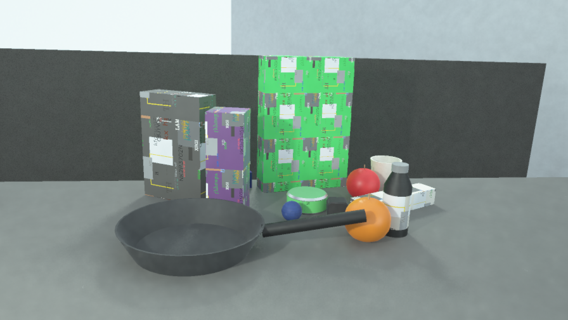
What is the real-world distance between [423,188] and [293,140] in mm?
303

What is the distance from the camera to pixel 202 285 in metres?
0.646

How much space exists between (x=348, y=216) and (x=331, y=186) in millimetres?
355

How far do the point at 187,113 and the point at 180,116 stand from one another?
0.019 meters

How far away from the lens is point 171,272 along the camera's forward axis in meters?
0.661

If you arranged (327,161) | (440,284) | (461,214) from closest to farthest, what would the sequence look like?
(440,284) < (461,214) < (327,161)

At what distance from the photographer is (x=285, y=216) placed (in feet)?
2.850

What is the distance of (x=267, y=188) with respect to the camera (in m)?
1.041

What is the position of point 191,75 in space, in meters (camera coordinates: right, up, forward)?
(-0.282, 0.255, 1.381)

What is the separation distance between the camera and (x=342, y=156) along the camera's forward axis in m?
1.082

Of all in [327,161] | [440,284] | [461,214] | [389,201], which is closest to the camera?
[440,284]

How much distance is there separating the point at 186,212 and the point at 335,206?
286mm

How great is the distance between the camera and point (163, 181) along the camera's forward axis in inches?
38.23

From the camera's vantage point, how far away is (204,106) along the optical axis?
0.906 metres

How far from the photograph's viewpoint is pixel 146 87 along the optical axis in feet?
4.505

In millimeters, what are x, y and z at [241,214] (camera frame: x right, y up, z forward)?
(-78, -99, 829)

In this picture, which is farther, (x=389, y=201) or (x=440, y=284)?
(x=389, y=201)

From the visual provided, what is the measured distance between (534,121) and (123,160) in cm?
138.0

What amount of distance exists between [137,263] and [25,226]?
0.914ft

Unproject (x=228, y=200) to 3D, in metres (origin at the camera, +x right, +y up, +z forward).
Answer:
(-0.106, -0.077, 0.864)

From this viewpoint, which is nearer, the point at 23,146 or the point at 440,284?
the point at 440,284

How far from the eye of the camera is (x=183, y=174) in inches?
37.17

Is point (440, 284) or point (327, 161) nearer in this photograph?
point (440, 284)
